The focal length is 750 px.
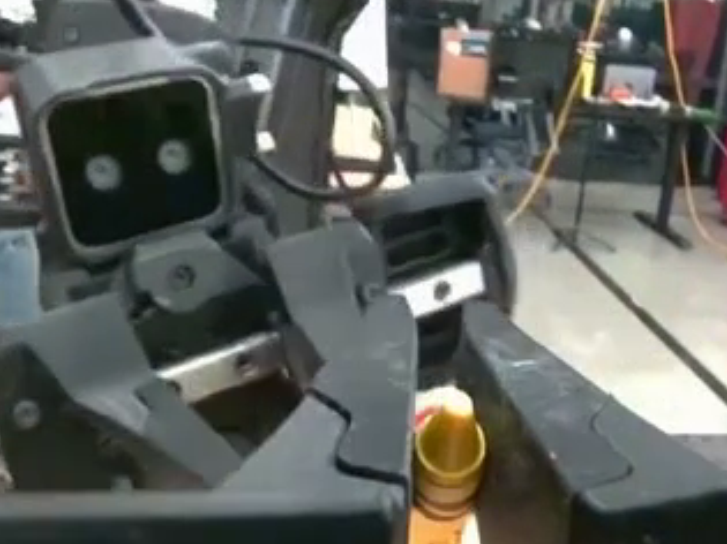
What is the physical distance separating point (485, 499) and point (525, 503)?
0.014 meters

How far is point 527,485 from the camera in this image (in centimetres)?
7.3

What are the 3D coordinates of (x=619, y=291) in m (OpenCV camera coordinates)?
(1.117, 0.082, 3.247)

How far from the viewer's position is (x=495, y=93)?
359.7 centimetres

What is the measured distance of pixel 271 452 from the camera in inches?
2.56

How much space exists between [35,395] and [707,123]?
4.144 metres

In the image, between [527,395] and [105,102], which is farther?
[105,102]

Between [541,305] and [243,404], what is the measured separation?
9.534 feet

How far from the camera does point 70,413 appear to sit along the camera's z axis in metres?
0.158

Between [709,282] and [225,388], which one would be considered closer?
[225,388]

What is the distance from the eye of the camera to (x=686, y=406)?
2.283m

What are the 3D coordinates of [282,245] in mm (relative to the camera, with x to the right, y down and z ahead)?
(-19, -7, 178)

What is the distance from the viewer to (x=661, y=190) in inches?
160.85

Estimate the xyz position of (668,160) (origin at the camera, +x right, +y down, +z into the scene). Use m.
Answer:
(1.612, -0.594, 3.882)

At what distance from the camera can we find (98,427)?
0.148 m

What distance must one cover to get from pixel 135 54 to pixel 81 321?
7.6cm

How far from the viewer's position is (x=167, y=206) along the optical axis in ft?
0.646

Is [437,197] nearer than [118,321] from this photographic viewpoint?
No

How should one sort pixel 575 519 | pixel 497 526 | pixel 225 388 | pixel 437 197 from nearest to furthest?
pixel 575 519 → pixel 497 526 → pixel 225 388 → pixel 437 197

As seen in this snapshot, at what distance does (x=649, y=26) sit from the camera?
12.724ft

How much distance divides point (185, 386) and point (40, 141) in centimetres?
6.7

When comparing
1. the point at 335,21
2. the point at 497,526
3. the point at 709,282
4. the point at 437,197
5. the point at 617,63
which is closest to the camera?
the point at 497,526

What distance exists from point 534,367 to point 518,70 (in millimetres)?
3719
